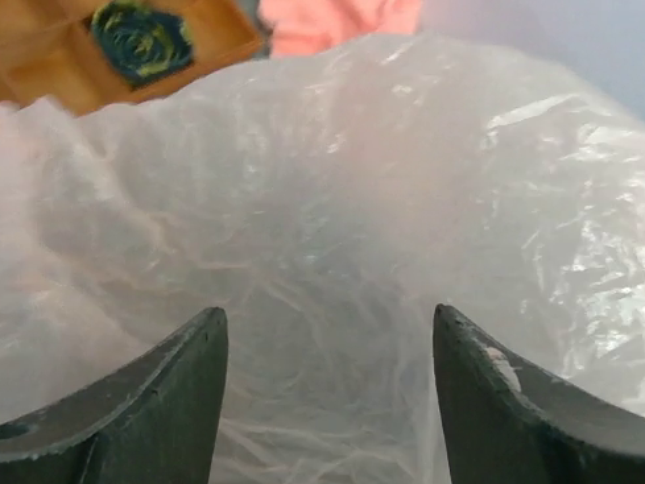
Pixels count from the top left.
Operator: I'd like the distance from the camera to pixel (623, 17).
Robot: around 66.0 centimeters
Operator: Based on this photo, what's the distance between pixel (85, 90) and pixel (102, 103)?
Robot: around 2.0 centimeters
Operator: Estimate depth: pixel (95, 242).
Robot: around 17.5 centimeters
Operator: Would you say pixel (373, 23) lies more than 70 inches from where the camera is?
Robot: no
